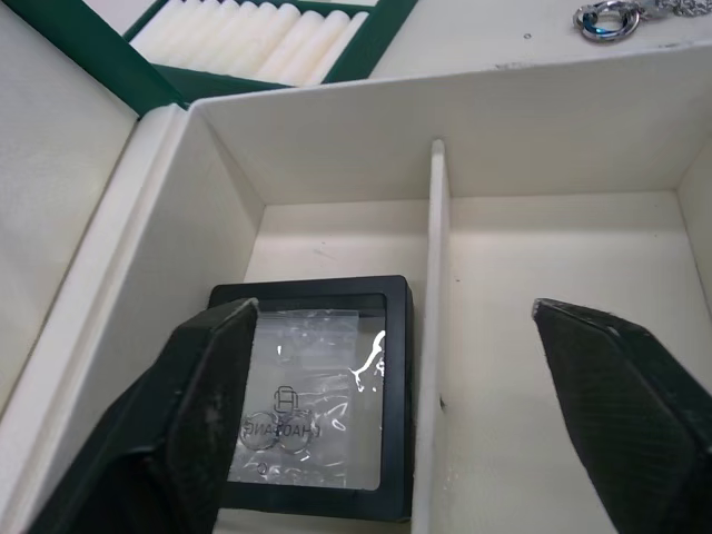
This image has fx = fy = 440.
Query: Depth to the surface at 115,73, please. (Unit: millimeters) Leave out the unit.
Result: 140
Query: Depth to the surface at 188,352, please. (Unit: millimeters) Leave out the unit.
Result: 69
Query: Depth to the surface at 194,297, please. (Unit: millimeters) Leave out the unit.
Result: 146
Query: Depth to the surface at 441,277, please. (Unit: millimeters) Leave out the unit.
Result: 124
